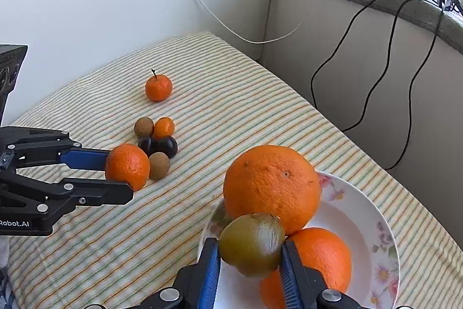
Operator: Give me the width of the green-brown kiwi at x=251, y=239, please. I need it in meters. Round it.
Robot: 0.03 m
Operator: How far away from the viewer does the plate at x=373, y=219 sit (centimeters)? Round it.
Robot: 22 cm
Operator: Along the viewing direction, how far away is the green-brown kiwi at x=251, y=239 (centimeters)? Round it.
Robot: 11 cm
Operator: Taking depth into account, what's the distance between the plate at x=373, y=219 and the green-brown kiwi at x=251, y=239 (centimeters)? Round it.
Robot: 16 cm
